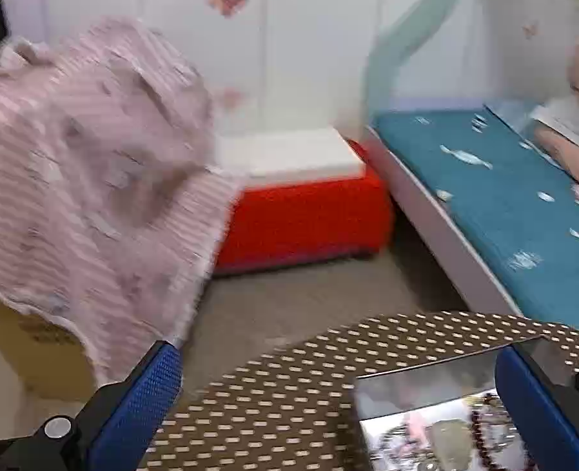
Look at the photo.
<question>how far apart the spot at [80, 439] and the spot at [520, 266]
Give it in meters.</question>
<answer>0.88 m</answer>
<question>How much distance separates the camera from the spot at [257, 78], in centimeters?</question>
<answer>127 cm</answer>
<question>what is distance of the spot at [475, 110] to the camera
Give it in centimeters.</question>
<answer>145 cm</answer>
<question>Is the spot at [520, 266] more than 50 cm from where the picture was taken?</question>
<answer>Yes</answer>
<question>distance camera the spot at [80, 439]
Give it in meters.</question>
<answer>0.07 m</answer>
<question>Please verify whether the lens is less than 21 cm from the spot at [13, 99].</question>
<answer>No</answer>
